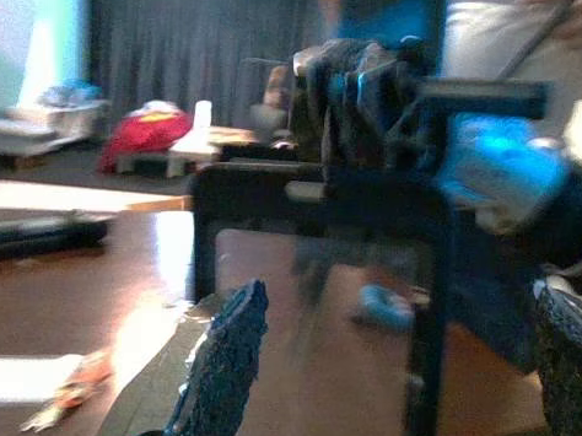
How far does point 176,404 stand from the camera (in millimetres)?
72

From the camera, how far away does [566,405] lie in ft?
0.28

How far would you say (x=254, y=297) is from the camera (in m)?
0.10

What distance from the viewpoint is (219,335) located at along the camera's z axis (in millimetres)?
87

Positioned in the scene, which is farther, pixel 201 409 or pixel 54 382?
pixel 54 382

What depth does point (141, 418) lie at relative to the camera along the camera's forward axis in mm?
71

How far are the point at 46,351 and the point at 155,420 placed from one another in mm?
443

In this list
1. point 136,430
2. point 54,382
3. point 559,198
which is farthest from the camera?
point 54,382

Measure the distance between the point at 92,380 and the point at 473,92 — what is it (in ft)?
1.28

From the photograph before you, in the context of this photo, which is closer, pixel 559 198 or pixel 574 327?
pixel 574 327

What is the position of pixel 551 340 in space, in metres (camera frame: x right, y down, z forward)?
(0.049, 0.023, 0.090)

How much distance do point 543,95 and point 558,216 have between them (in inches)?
5.96

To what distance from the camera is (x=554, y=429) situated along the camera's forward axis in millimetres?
90

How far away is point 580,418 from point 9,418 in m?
0.40

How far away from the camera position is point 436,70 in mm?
155

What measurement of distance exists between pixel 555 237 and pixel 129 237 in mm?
692

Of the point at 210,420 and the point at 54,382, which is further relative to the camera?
the point at 54,382

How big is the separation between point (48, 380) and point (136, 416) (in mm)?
399

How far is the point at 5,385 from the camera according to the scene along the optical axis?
405 mm

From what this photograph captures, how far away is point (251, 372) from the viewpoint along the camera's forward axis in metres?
0.10

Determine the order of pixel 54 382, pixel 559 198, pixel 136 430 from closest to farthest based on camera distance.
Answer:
1. pixel 136 430
2. pixel 559 198
3. pixel 54 382

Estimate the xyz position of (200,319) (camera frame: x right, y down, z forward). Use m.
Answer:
(-0.016, 0.018, 0.091)

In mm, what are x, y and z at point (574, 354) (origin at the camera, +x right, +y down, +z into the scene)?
(48, 23, 82)
